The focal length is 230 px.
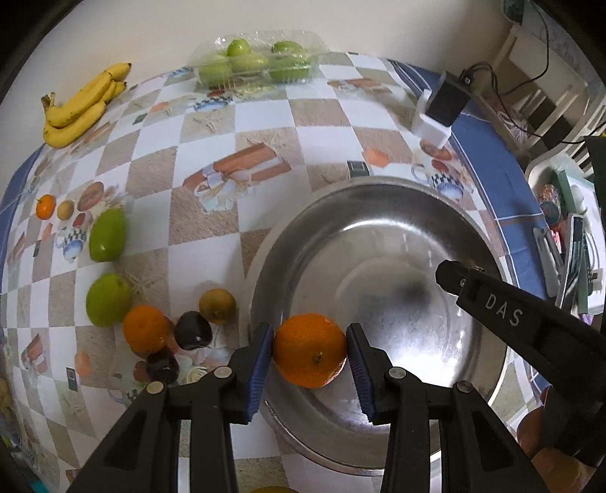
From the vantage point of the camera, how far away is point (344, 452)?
12.3 cm

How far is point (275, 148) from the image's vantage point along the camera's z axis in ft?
0.696

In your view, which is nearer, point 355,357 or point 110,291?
point 355,357

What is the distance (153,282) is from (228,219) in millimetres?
85

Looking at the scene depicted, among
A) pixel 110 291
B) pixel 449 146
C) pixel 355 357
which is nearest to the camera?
pixel 355 357

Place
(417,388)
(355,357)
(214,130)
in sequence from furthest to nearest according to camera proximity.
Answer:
(214,130), (355,357), (417,388)

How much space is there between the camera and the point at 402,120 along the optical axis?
0.252m

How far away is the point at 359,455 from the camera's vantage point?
12.3 centimetres

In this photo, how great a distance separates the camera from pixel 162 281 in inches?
6.61

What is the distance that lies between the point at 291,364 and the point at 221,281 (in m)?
0.098

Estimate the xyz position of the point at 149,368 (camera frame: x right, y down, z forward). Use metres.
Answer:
(-0.115, 0.074, 0.130)

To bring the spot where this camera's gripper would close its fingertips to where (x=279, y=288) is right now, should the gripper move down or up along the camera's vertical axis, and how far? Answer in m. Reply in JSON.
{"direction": "up", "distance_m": 0.020}

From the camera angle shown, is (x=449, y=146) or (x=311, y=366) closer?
(x=311, y=366)

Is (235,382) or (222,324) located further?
(222,324)

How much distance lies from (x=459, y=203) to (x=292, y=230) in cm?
20.1

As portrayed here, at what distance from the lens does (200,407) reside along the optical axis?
55 mm

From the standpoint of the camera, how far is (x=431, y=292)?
18.6 cm

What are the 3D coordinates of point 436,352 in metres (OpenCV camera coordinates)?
(0.114, 0.075, 0.171)

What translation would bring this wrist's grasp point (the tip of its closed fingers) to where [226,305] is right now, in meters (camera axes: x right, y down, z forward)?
(-0.054, -0.009, 0.019)

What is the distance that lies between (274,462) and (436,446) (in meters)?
0.130

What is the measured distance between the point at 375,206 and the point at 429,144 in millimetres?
161

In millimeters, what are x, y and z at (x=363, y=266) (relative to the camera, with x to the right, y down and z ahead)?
(45, -1, 186)

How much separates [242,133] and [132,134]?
16.9 centimetres

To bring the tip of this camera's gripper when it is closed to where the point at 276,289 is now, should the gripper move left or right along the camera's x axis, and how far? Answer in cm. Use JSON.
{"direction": "left", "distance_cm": 2.1}

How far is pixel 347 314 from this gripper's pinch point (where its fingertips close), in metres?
0.053

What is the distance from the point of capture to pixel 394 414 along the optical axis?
0.197 ft

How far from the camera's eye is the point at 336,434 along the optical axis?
0.456 ft
